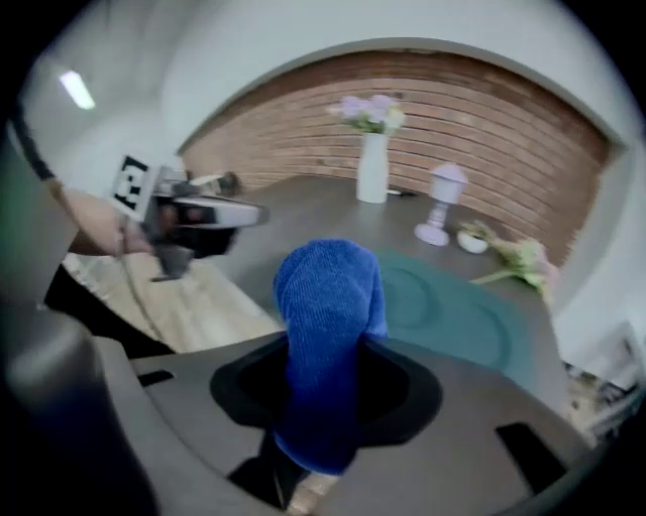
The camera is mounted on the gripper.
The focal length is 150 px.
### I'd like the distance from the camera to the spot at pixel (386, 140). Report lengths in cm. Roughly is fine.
~41 centimetres.

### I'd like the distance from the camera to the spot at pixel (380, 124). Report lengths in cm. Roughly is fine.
~34 centimetres.

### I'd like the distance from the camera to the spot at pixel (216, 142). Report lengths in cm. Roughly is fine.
~128 centimetres.

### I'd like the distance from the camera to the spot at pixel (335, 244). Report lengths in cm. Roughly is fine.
~11 centimetres.

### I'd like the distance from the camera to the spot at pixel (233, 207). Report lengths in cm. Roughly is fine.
~15 centimetres.

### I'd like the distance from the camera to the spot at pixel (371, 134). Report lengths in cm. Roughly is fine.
~39 centimetres.

